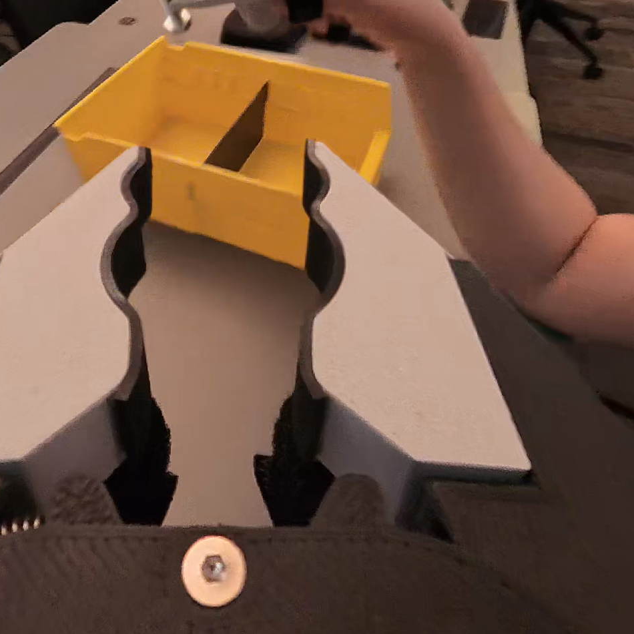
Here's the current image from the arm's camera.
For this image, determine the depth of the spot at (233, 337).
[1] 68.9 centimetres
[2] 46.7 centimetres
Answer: [2] 46.7 centimetres
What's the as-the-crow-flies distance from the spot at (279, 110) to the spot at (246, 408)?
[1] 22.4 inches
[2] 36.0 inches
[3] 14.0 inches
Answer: [3] 14.0 inches
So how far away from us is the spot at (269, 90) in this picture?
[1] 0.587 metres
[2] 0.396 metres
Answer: [1] 0.587 metres
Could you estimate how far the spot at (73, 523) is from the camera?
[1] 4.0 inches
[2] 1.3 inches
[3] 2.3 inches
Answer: [3] 2.3 inches
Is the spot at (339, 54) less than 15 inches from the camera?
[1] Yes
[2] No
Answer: [2] No
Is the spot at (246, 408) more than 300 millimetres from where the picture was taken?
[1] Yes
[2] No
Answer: [1] Yes
